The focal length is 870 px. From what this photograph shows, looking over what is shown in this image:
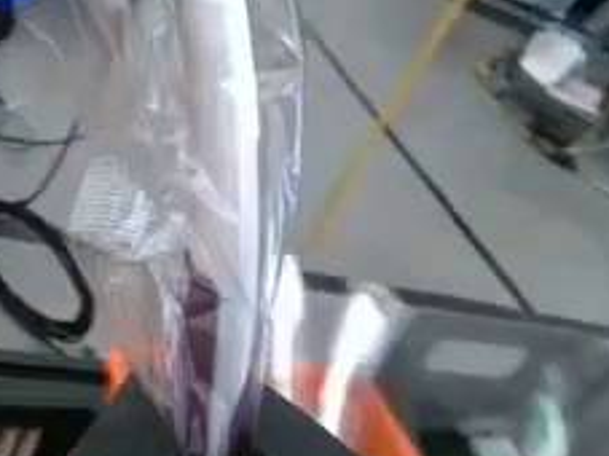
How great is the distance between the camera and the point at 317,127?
316.4cm

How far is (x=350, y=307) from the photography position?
33.1 cm

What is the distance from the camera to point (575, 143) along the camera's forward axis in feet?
14.897

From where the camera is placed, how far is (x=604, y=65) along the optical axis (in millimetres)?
4755

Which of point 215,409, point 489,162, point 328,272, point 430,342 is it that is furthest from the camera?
point 489,162

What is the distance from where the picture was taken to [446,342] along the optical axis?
1.215ft

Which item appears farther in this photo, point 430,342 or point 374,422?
point 430,342

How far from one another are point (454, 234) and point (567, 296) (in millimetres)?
449

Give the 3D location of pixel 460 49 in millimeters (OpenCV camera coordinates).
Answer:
(819, -981, 5111)

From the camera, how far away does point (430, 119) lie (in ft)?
12.711

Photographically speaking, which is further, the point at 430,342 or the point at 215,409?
the point at 430,342

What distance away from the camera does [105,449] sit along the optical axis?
81 millimetres

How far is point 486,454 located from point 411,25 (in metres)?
4.745

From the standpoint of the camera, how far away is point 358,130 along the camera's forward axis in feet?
10.948

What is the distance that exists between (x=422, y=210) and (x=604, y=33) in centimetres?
228.5

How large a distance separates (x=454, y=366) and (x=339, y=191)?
2277 mm

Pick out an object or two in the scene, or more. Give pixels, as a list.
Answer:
- clear-wrapped toothbrush (175,81)

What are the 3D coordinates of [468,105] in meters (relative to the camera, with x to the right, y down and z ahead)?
(0.731, -0.568, 4.335)
